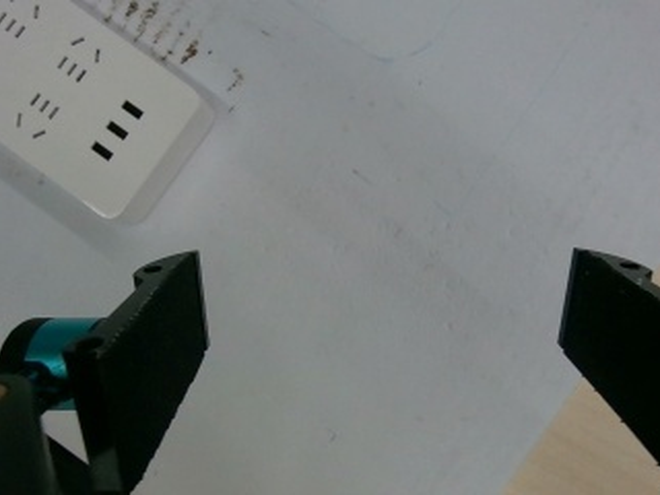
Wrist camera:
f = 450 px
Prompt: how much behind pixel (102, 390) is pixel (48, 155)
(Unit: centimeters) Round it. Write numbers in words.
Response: eighteen centimetres

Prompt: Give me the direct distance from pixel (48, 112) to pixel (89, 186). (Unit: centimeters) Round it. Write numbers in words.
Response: five centimetres

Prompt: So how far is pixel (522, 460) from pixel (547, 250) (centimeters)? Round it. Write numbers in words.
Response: thirteen centimetres

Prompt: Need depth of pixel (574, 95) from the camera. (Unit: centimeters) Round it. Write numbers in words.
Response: twenty-seven centimetres

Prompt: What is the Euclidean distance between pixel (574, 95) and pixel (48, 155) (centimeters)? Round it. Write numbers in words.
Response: thirty-one centimetres

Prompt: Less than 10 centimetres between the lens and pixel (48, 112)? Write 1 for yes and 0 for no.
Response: 0

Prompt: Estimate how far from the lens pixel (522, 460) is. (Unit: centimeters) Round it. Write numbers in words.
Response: twenty-seven centimetres

